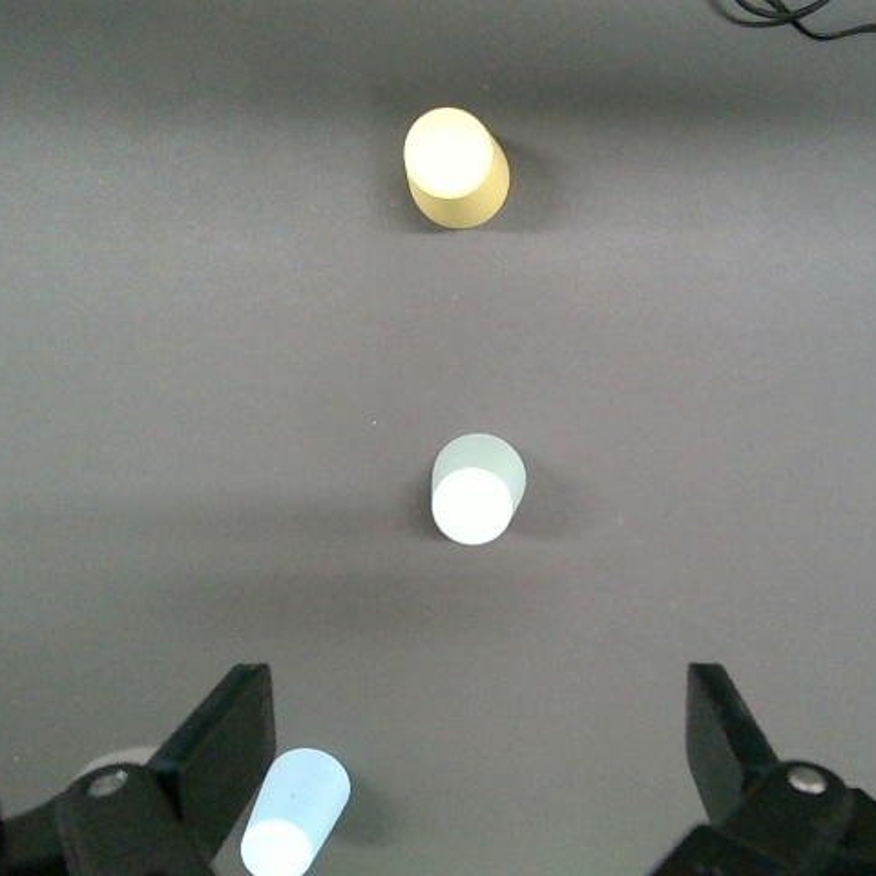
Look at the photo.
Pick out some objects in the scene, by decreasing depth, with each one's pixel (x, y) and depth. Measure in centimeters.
light blue cylinder: [303, 794]; 57.5 cm
light blue cylinder: [479, 480]; 47.3 cm
yellow cylinder: [457, 170]; 45.3 cm

